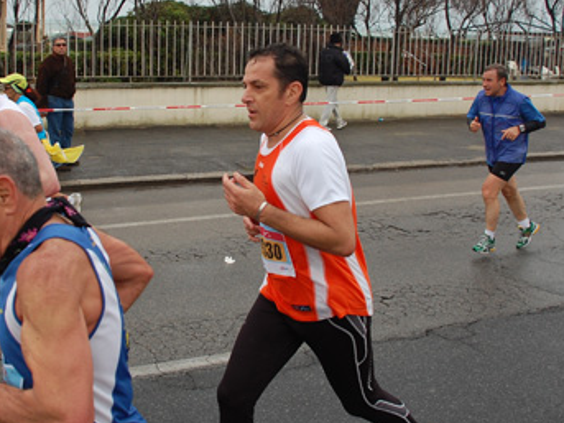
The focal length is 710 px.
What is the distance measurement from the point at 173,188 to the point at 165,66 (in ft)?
21.7

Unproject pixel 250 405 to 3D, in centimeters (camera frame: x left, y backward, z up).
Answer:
(13, -291, -79)

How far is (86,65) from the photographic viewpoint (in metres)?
15.3

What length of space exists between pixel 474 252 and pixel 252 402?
4774mm

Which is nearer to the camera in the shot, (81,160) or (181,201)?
(181,201)

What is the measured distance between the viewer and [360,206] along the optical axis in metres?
9.15

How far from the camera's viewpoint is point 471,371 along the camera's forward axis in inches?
178

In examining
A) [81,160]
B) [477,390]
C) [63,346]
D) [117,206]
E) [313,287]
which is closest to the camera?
[63,346]

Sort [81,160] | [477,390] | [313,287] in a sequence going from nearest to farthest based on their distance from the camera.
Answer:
[313,287] < [477,390] < [81,160]

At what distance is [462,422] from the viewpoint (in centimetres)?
391

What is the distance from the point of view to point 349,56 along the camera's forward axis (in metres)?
16.7

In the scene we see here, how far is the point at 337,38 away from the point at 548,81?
27.6 feet

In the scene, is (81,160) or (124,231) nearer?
(124,231)

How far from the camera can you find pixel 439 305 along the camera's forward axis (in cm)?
568

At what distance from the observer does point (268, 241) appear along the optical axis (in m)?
3.03

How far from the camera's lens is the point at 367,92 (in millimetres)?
18083

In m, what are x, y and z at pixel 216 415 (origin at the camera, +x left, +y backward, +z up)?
(0.36, -3.84, -1.09)

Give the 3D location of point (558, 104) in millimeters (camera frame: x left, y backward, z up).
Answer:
(-7912, -21006, 3091)

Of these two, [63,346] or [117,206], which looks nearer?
[63,346]

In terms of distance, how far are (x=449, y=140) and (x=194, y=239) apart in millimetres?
9134

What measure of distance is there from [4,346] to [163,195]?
8.06 metres

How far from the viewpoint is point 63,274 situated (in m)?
1.72

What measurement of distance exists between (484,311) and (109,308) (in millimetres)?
4246
